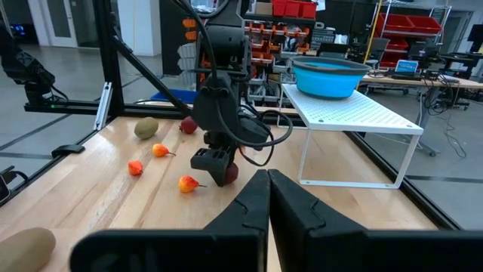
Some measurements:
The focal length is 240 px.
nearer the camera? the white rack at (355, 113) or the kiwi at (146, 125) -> the white rack
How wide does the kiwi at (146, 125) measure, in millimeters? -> 64 millimeters
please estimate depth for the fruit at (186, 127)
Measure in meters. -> 0.672 meters
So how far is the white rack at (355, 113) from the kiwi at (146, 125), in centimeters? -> 49.9 centimeters
